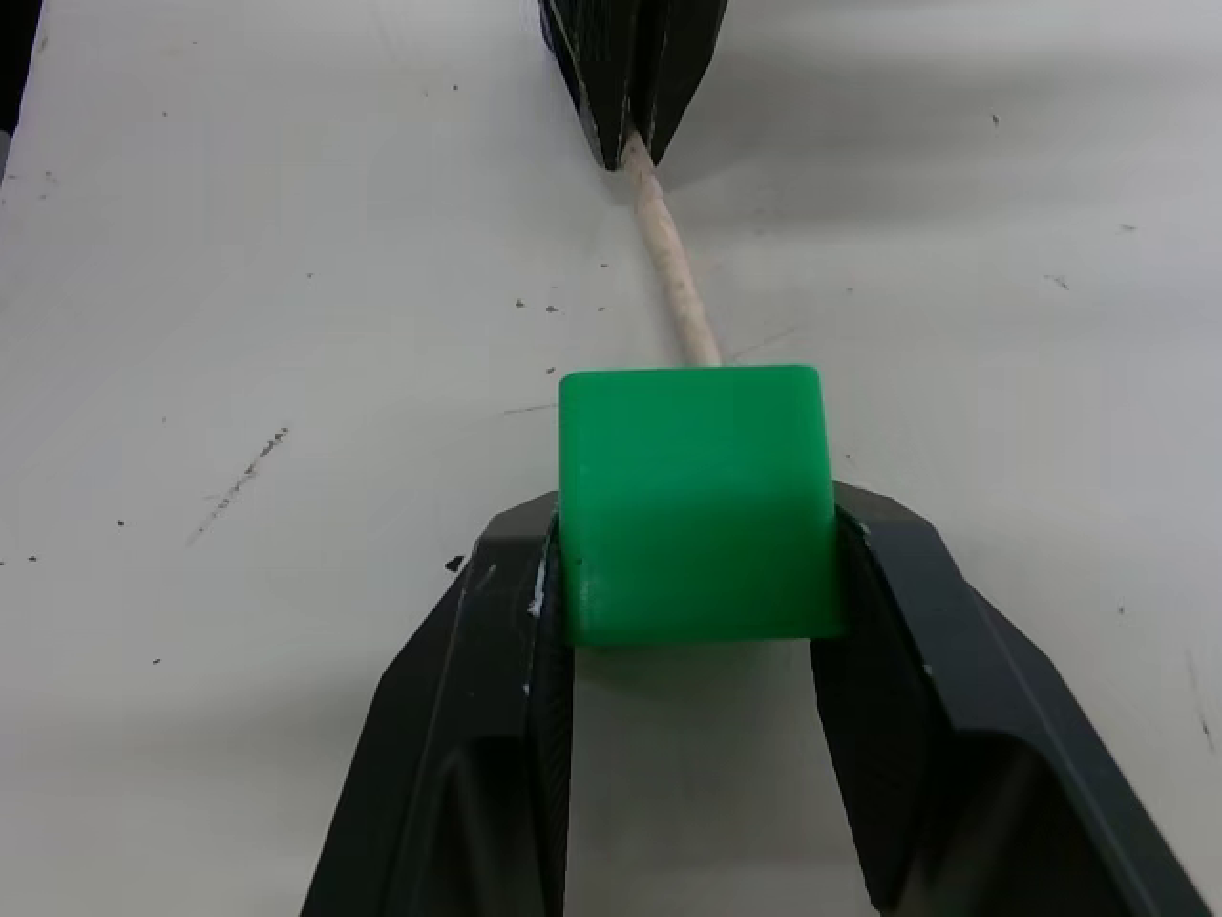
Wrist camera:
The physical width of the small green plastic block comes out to 1.1 in.
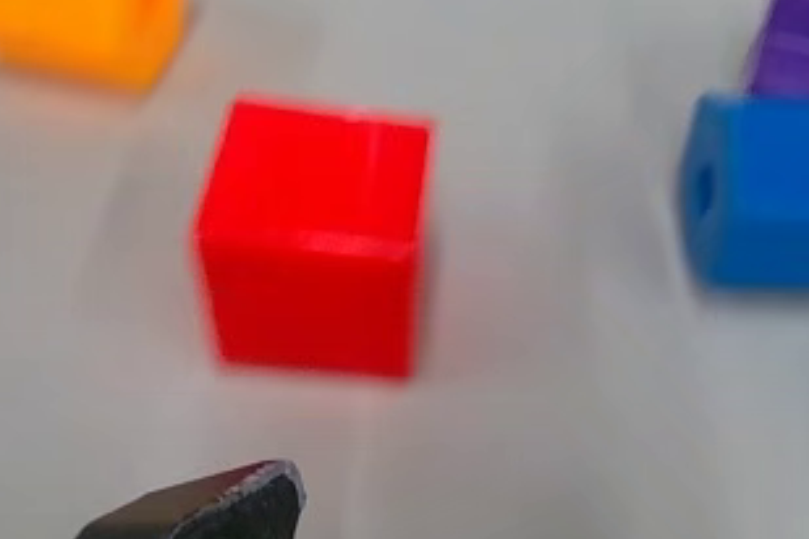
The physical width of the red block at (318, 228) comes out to 1.2 in.
